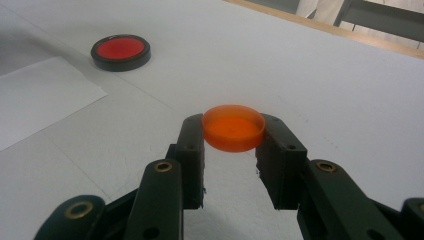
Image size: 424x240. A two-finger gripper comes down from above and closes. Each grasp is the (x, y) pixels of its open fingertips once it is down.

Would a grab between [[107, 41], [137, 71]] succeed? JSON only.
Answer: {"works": true}

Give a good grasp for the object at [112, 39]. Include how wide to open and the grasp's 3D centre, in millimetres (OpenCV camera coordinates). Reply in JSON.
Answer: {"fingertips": [[83, 61], [158, 49]], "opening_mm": 90, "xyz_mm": [-110, -80, 269]}

